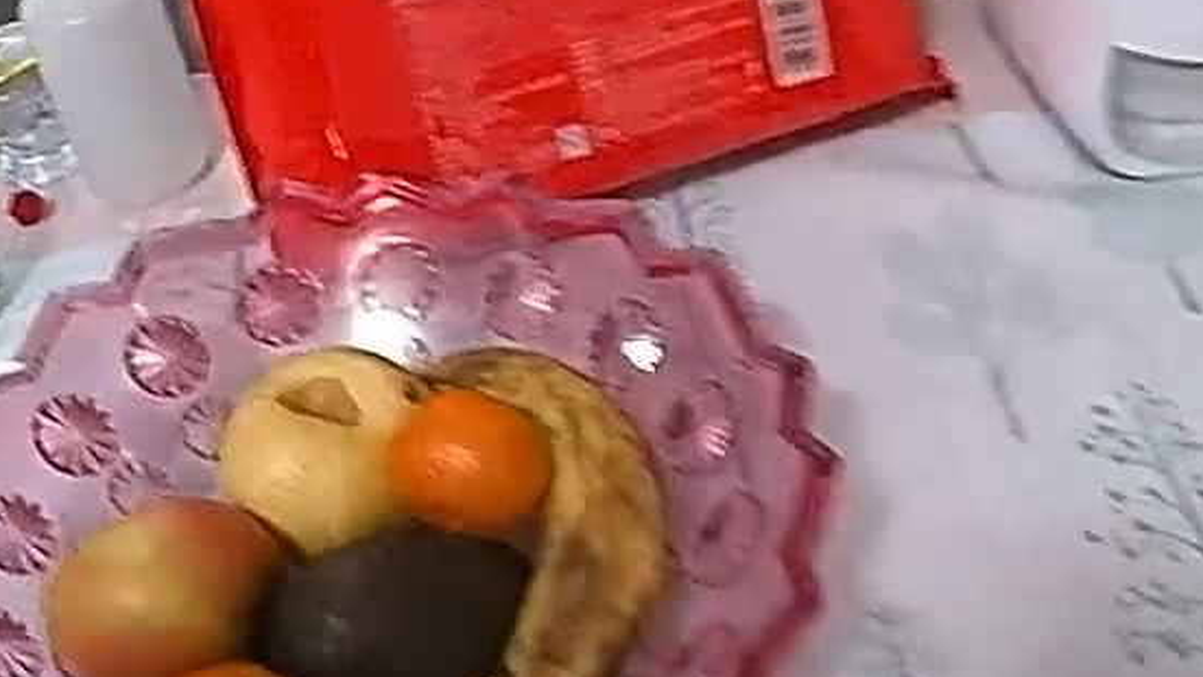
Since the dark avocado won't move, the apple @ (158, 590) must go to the right in the image to meet it.
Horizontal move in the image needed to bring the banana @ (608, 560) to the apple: left.
